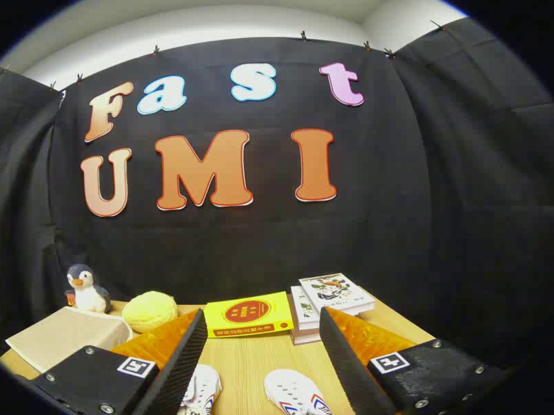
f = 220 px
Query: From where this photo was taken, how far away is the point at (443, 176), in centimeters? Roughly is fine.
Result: around 75 cm
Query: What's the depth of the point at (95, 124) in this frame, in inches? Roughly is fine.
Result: around 28 in
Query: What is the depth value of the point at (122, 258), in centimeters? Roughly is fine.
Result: around 70 cm
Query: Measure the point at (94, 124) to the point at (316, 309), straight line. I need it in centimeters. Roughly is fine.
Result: around 120 cm
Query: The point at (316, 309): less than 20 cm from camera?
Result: no
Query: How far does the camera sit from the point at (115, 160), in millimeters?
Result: around 717 mm
